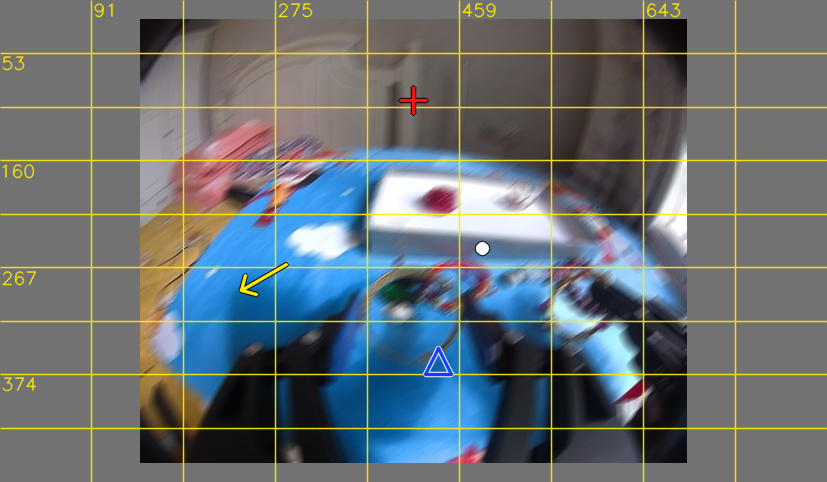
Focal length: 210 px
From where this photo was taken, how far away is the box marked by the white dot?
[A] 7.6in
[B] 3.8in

[A]

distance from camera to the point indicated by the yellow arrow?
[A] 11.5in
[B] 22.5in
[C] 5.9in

[C]

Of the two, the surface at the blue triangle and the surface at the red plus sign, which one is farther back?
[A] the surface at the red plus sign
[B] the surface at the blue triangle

[A]

